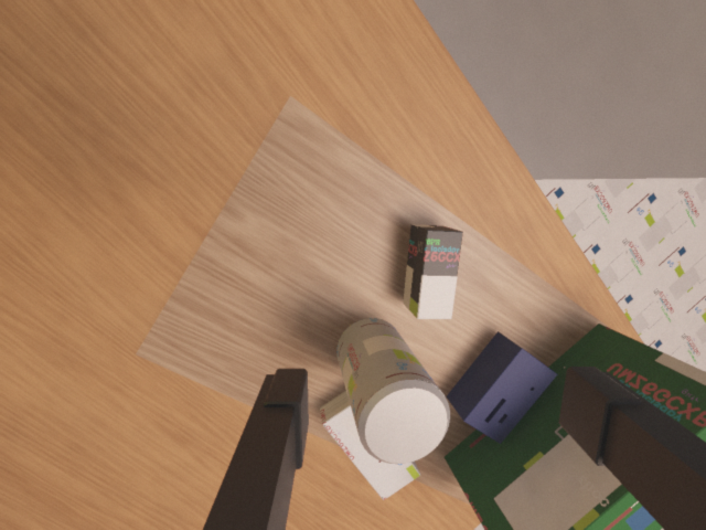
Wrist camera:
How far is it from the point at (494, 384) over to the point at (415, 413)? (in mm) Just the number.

142

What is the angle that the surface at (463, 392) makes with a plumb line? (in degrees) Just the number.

0

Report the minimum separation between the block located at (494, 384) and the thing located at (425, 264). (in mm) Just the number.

80

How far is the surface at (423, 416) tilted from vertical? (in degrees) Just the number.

90

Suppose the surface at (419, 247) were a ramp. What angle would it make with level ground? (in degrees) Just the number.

89

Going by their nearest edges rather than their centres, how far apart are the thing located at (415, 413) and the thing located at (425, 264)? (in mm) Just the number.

23

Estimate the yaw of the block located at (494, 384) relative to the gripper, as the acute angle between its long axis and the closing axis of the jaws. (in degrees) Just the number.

53

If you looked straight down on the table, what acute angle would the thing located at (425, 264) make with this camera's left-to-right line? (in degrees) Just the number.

86

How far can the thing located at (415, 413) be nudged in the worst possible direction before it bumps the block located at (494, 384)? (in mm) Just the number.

75

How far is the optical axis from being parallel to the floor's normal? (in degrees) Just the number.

16

